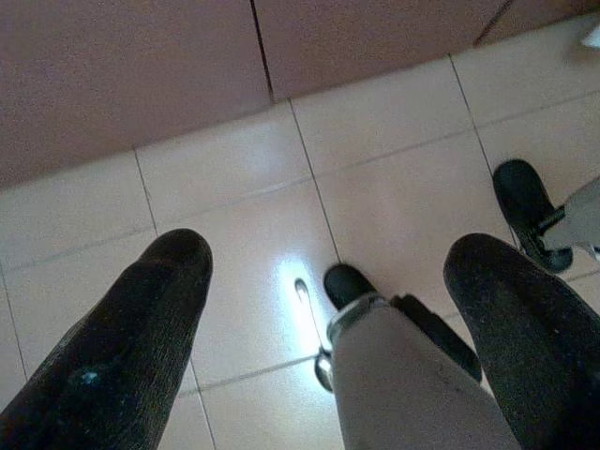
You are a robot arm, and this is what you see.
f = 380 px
Q1. Let me know the depth of the spot at 325,24.
A: 24.5 cm
B: 159.4 cm
C: 45.7 cm
D: 85.4 cm
A1. C

Q2. Pick the farther one: the spot at 336,26 or the spot at 242,88.
A: the spot at 242,88
B: the spot at 336,26
A2. A

Q3. Give me the range from the camera to the spot at 111,216.
A: 64.0 cm
B: 39.4 cm
A3. A

Q4. Tell me how far it is between the spot at 111,216 and the spot at 242,88.
A: 323.6 cm
B: 148.1 cm
C: 67.8 cm
D: 31.0 cm
A4. D

Q5. Please tell me the depth of the spot at 436,164 as seen from the camera.
A: 62.6 cm
B: 100.7 cm
C: 162.0 cm
A5. A

